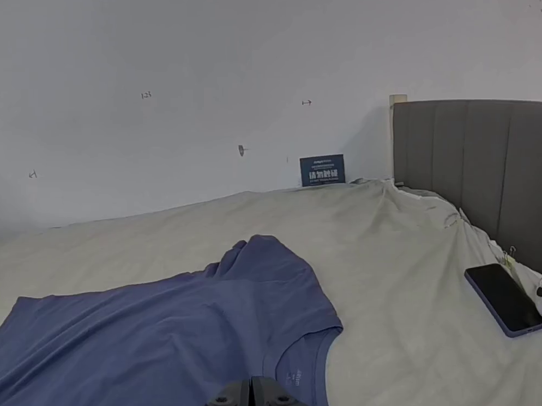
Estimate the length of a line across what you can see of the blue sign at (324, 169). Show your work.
Physical size ≈ 17.5 cm
Endpoints: (301, 172), (344, 168)
Apparent size = sqrt((344 - 301)^2 + (172 - 168)^2) = 43 px
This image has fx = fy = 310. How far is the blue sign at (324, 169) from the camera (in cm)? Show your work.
Distance = focal length * physical size / apparent size = 310 * 17.5 / 43 = 126.2 cm
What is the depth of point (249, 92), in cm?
107.0
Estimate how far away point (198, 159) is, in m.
1.168
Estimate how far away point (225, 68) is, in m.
1.033
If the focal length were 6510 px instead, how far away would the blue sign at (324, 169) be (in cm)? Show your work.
Distance = focal length * physical size / apparent size = 6510 * 17.5 / 43 = 2649.4 cm
